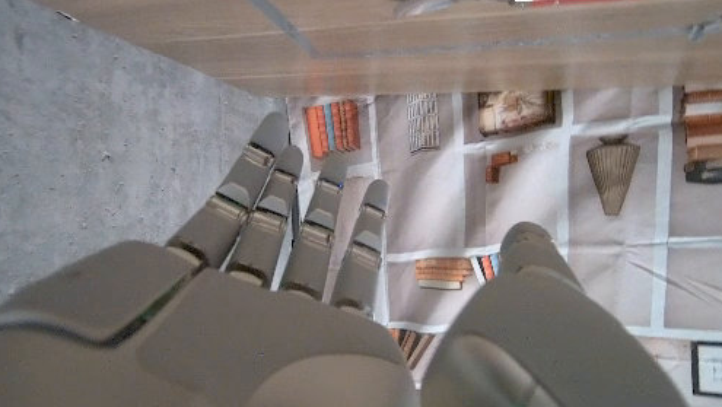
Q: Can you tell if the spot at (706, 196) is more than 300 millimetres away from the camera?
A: Yep
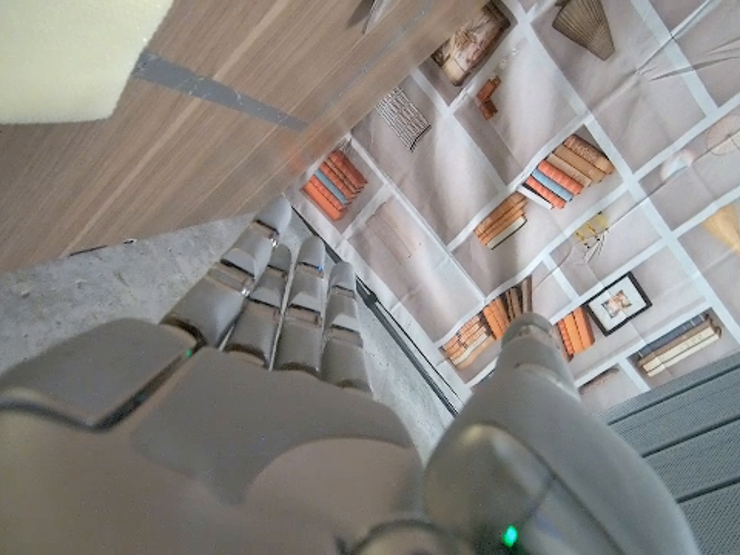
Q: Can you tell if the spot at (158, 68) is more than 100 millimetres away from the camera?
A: Yep
